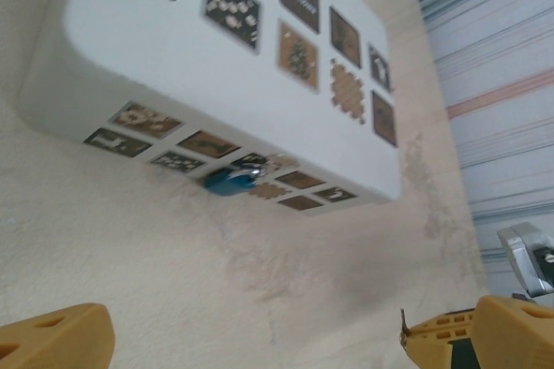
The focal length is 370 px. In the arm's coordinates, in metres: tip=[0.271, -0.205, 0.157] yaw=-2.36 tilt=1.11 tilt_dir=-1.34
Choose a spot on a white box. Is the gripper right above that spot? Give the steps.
White box: pixel (176, 63)
Where the gripper would land: (84, 324)
Gap right in the picture ≈ -0.016 m (measured in the arm's xy plane; from this camera angle, the point appears right of the landing spot)
Gap up in the picture ≈ 0.105 m
Picture right, in the arm's axes = (cos(yaw), sin(yaw)) = (cos(-2.36), sin(-2.36)) = (-0.710, -0.704)
Picture up, in the arm's axes = (-sin(yaw), cos(yaw)) = (0.704, -0.710)
Move = gap right × picture right + gap up × picture up = -0.016 × (-0.710, -0.704) + 0.105 × (0.704, -0.710) = (0.085, -0.063) m
New position = tip + move = (0.271, -0.205) + (0.085, -0.063) = (0.356, -0.268) m
Length of the move = √(0.085² + (-0.063)²) = 0.106 m
Lined up (within 0.02 m)? 0.106 ≥ 0.02, so no
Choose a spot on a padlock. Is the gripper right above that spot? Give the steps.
Padlock: pixel (231, 180)
Where the gripper would land: (84, 324)
Gap right in the picture ≈ 0.056 m
Gap up in the picture ≈ 0.088 m
Picture right, in the arm's axes = (cos(yaw), sin(yaw)) = (cos(-2.36), sin(-2.36)) = (-0.710, -0.704)
Picture up, in the arm's axes = (-sin(yaw), cos(yaw)) = (0.704, -0.710)
Move = gap right × picture right + gap up × picture up = 0.056 × (-0.710, -0.704) + 0.088 × (0.704, -0.710) = (0.022, -0.102) m
New position = tip + move = (0.271, -0.205) + (0.022, -0.102) = (0.293, -0.307) m
Length of the move = √(0.022² + (-0.102)²) = 0.104 m
Lined up (within 0.02 m)? 0.104 ≥ 0.02, so no
